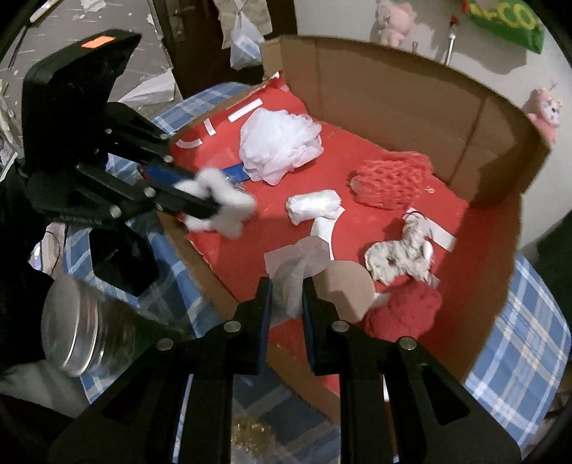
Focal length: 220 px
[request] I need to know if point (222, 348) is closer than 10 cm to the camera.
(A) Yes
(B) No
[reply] (A) Yes
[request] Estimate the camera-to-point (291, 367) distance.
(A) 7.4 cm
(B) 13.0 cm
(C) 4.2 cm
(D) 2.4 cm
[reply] (B) 13.0 cm
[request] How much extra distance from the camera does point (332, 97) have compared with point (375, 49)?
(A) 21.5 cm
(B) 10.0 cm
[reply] (B) 10.0 cm
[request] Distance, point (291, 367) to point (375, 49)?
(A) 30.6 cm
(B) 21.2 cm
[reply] (A) 30.6 cm
